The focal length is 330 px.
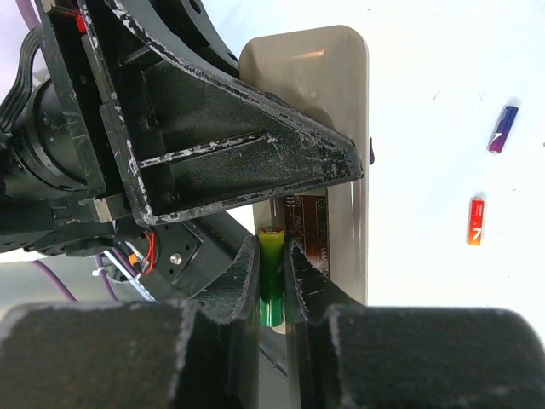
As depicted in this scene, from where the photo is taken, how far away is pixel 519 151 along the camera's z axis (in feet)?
0.999

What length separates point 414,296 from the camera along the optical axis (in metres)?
0.339

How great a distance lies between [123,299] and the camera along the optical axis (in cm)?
47.3

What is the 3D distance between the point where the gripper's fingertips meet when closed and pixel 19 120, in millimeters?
139

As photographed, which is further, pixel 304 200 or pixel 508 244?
pixel 508 244

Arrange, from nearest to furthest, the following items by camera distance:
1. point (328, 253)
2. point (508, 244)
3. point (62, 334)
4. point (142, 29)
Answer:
1. point (62, 334)
2. point (142, 29)
3. point (328, 253)
4. point (508, 244)

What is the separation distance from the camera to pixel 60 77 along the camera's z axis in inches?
5.10

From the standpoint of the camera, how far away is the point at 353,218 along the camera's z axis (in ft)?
0.430

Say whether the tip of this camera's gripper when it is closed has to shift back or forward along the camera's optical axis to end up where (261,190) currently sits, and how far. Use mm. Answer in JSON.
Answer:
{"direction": "back", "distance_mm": 27}

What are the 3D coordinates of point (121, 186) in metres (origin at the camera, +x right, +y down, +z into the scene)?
(-0.065, -0.009, 0.138)

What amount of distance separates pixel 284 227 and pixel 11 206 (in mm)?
173

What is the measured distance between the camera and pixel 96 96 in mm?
135

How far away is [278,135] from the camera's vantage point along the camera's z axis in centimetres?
11.7

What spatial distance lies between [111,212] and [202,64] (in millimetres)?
66

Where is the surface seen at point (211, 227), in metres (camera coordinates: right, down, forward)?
(-0.083, 0.026, 0.429)

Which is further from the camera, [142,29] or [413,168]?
[413,168]

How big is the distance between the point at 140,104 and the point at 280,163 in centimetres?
6.2

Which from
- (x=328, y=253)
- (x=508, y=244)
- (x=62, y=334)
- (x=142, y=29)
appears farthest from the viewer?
(x=508, y=244)

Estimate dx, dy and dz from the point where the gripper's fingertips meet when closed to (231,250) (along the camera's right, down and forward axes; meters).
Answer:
(-0.055, 0.037, 0.268)

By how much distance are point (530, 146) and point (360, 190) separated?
0.270m

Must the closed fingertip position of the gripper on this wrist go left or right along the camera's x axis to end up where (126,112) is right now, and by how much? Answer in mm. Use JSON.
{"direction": "left", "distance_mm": 56}

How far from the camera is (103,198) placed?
12.7 centimetres

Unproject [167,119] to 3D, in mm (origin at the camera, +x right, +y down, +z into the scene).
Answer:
(-44, -35, 134)

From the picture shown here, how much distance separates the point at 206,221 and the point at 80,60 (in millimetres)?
310

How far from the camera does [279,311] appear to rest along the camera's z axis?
0.136 metres

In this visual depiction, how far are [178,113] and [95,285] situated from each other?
0.451m

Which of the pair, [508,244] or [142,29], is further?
[508,244]
